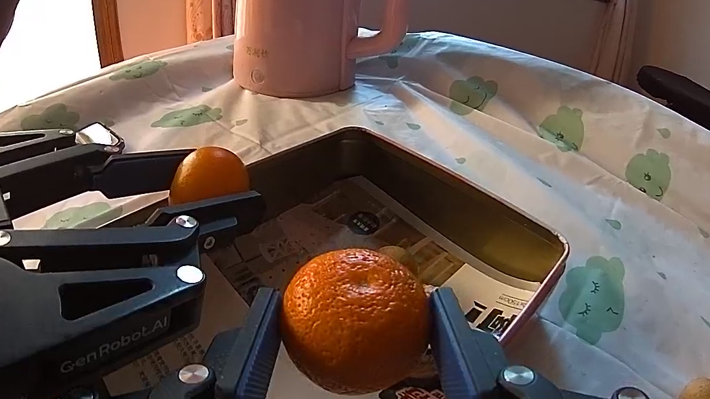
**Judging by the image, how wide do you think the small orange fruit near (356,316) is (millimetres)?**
around 42 millimetres

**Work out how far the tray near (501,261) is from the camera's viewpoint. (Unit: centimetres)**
around 20.1 centimetres

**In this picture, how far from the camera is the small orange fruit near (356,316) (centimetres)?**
around 10.1 centimetres

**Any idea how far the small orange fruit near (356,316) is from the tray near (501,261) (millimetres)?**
around 127 millimetres

